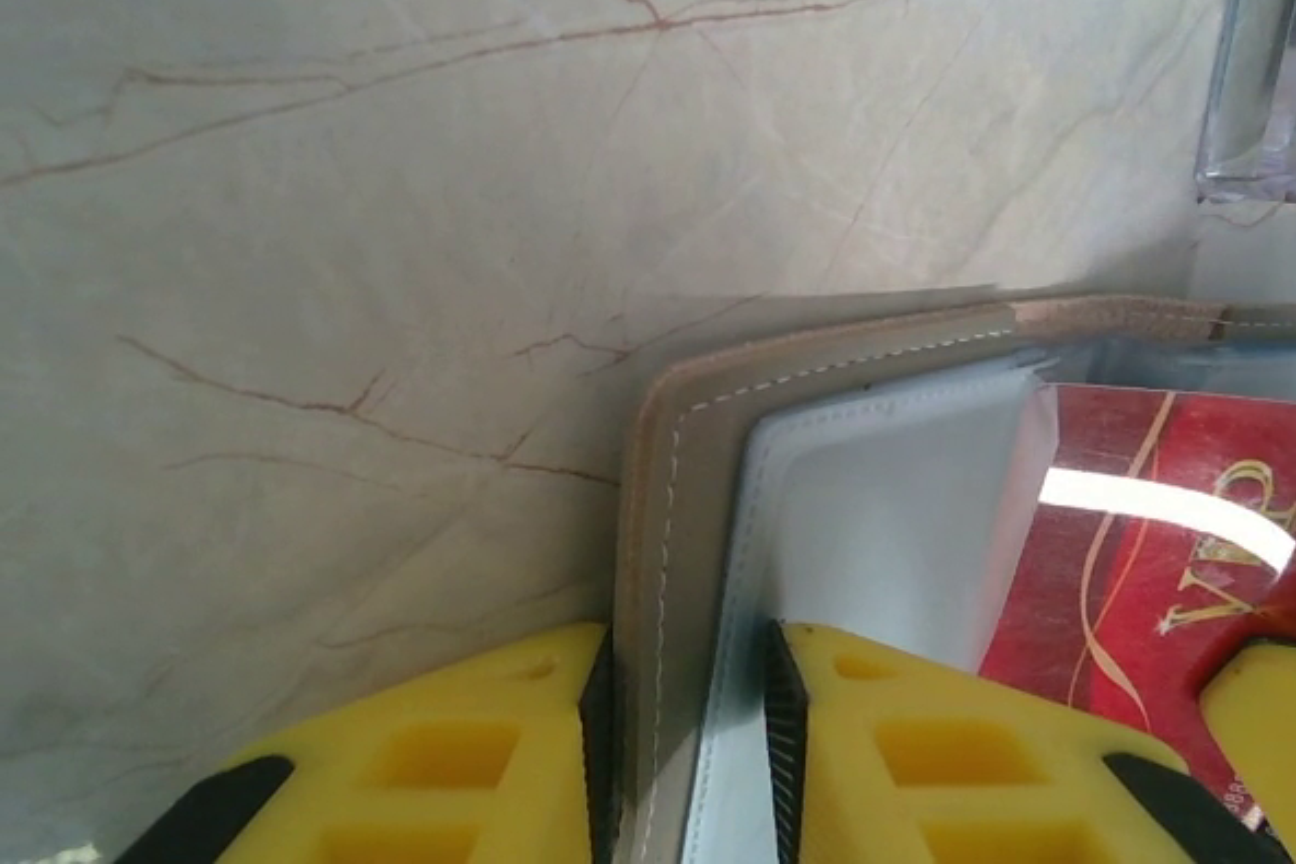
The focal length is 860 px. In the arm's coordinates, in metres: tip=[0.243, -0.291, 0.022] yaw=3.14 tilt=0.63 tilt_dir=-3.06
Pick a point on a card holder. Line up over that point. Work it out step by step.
Card holder: at (653, 536)
Spot straight below the gripper: (695, 666)
Offset right in the picture ≈ -0.005 m
Offset up in the picture ≈ 0.020 m
Picture right, in the arm's axes = (cos(yaw), sin(yaw)) = (cos(3.14), sin(3.14)) = (-1.000, 0.002)
Picture up, in the arm's axes = (-sin(yaw), cos(yaw)) = (-0.002, -1.000)
Move = offset right · picture right + offset up · picture up = -0.005 · (-1.000, 0.002) + 0.020 · (-0.002, -1.000) = (0.005, -0.020) m
Goal = tip + move = (0.243, -0.291) + (0.005, -0.020) = (0.248, -0.311) m
Distance to move = √(0.005² + (-0.020)²) = 0.021 m
Lined up already (within 0.02 m)? 0.021 ≥ 0.02, so no
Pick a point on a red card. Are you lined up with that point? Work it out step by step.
Red card: at (1183, 558)
Spot straight below the gripper: (695, 666)
Offset right in the picture ≈ 0.069 m
Offset up in the picture ≈ -0.006 m (as if seen from straight overhead; perspective puts the point's pixel above the landing spot)
Picture right, in the arm's axes = (cos(yaw), sin(yaw)) = (cos(3.14), sin(3.14)) = (-1.000, 0.002)
Picture up, in the arm's axes = (-sin(yaw), cos(yaw)) = (-0.002, -1.000)
Move = offset right · picture right + offset up · picture up = 0.069 · (-1.000, 0.002) + (-0.006) · (-0.002, -1.000) = (-0.069, 0.006) m
Goal = tip + move = (0.243, -0.291) + (-0.069, 0.006) = (0.174, -0.285) m
Distance to move = √((-0.069)² + 0.006²) = 0.069 m
Lined up (within 0.02 m)? 0.069 ≥ 0.02, so no
